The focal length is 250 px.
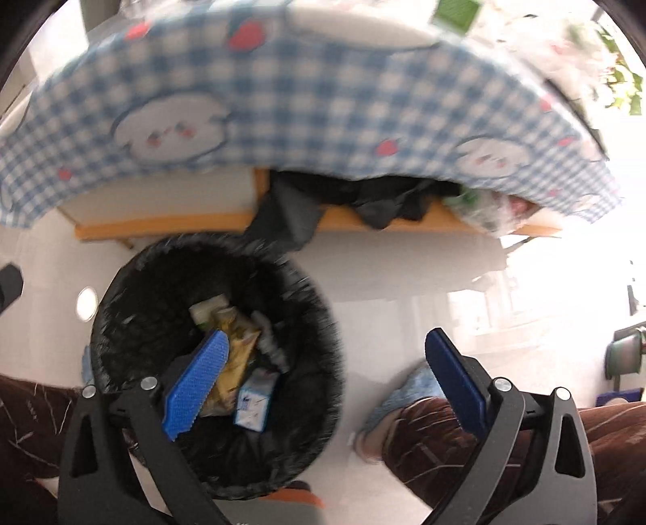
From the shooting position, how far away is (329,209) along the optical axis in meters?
0.374

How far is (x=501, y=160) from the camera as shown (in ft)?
0.728

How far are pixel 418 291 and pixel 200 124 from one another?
1.708ft

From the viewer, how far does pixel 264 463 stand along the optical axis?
7.49 inches

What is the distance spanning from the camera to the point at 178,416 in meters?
0.061

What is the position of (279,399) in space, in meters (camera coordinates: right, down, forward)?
(-0.078, 0.211, 0.340)

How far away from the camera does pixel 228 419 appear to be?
0.315 metres

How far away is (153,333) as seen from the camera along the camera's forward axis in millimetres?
271

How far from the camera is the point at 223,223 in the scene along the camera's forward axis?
0.348m

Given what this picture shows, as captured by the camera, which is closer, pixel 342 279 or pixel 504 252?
pixel 342 279

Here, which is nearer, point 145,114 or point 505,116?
point 145,114

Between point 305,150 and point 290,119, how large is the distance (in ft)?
0.125

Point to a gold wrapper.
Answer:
(238, 339)

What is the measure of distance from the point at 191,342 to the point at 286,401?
194 mm

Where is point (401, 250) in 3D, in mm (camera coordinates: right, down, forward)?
(169, -28, 568)

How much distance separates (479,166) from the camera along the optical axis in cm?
23.8

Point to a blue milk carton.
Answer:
(254, 400)

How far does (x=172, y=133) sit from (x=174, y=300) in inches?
9.35

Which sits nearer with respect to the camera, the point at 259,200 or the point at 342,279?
the point at 259,200
